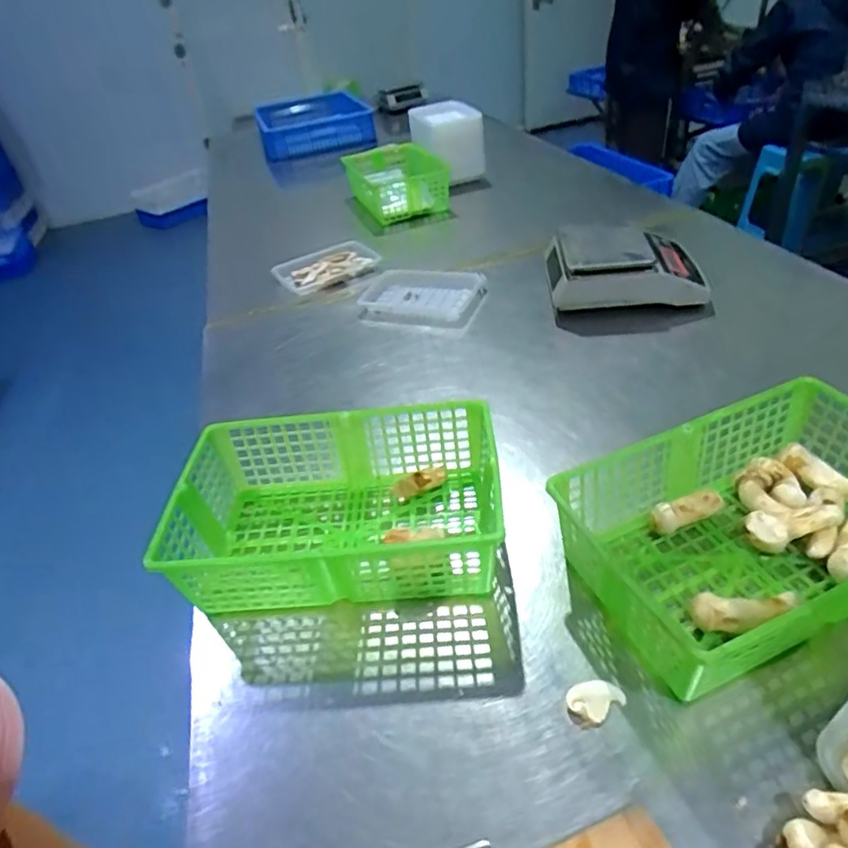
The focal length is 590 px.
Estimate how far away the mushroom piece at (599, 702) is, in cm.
50.3
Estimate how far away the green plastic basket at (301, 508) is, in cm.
64.9
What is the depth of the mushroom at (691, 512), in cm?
62.3
